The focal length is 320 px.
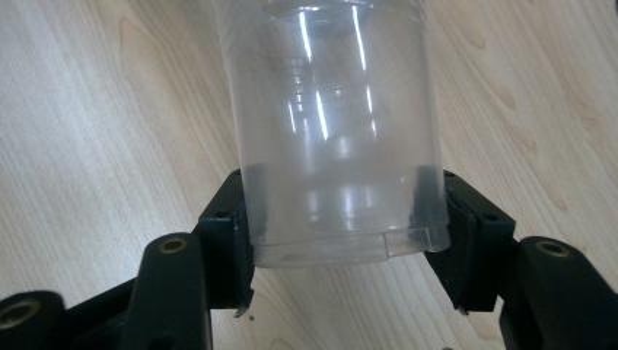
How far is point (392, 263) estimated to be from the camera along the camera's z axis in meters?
0.199

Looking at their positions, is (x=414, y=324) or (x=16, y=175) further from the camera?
(x=414, y=324)

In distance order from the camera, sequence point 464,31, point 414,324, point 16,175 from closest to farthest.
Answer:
point 16,175, point 414,324, point 464,31

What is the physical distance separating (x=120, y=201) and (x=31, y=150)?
5.1 centimetres

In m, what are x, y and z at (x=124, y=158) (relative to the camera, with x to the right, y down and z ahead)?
(-0.101, -0.009, 0.174)

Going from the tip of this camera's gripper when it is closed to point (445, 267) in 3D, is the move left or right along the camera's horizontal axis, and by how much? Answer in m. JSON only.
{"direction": "right", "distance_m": 0.028}

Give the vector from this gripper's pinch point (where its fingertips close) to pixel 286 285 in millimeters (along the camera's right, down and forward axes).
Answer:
(-22, 58, 72)

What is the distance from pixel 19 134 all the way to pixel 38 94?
24mm

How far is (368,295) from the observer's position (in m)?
0.193

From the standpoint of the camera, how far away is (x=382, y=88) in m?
0.075

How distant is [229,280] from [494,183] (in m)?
0.211

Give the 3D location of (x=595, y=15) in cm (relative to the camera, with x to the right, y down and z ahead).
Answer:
(23.9, -13.2, 26.3)

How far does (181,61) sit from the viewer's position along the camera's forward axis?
0.186 m

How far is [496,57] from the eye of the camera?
23.6 cm

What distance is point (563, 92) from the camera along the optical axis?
0.246 metres

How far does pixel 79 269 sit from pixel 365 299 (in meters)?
0.159

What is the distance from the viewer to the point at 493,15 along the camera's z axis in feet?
0.789

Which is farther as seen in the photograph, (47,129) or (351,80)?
(47,129)

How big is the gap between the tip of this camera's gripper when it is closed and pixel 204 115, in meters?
0.109

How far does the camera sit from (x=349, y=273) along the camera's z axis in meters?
0.193

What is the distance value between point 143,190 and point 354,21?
5.90 inches

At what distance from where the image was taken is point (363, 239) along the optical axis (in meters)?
0.073

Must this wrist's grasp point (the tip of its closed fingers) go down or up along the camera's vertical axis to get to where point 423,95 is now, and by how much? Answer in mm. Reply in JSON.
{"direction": "up", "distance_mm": 26}

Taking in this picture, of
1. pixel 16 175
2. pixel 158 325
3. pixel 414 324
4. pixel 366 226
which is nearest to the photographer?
pixel 158 325

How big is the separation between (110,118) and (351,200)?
161 mm

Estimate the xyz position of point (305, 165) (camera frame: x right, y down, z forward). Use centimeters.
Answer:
(-0.1, -0.2, 7.5)

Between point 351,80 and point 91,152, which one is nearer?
point 351,80
